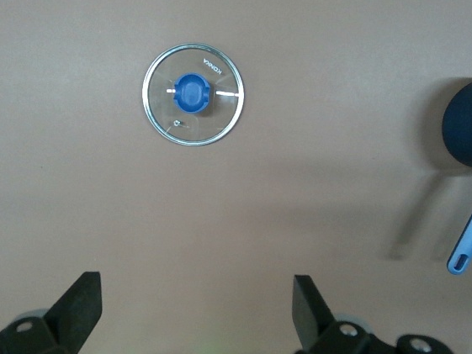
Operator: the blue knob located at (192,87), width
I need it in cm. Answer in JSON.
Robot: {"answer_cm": 5.4}
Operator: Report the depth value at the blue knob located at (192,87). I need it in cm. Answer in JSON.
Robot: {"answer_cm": 50.6}
